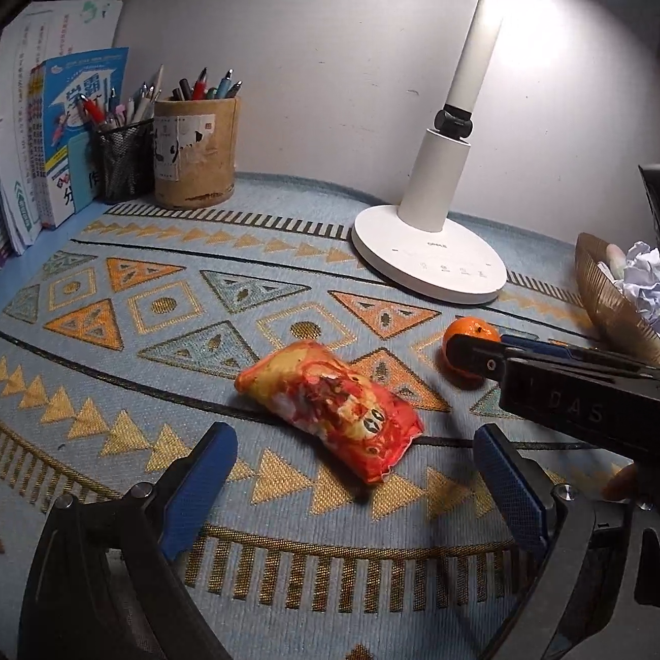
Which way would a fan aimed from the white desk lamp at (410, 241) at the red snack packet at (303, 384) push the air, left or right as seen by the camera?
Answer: left
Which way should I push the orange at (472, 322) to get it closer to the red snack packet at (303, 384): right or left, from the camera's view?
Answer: left
